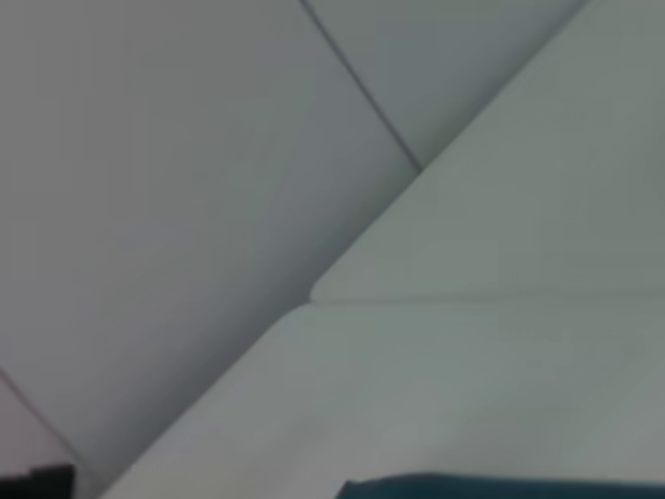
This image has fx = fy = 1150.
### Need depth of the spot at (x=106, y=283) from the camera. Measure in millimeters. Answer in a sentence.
That's 974 mm.

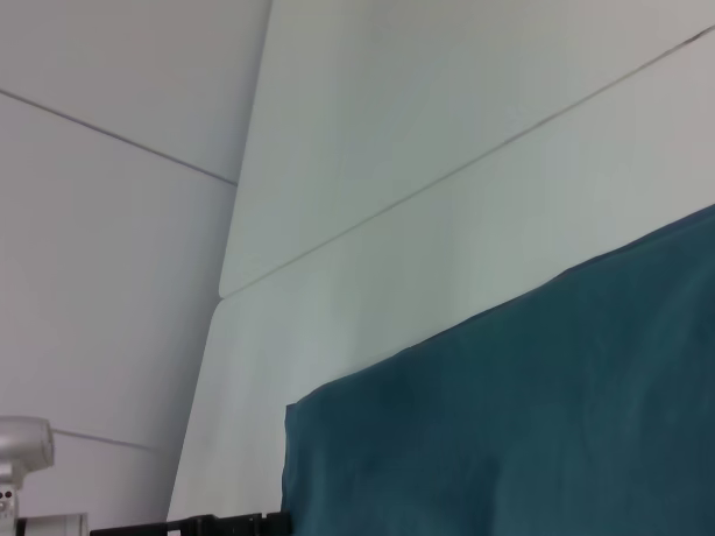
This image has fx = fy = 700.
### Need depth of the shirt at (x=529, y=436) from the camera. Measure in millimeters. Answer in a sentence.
That's 404 mm.

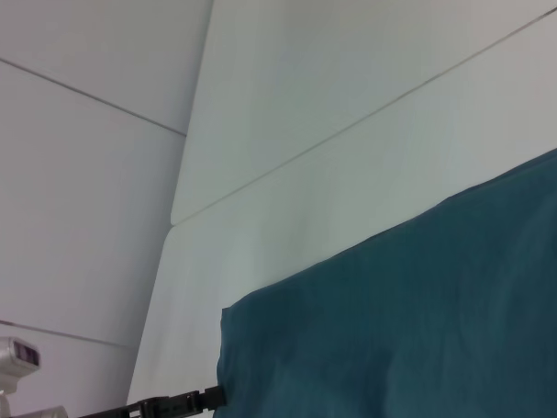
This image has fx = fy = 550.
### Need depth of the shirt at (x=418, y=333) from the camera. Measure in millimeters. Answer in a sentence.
That's 389 mm.

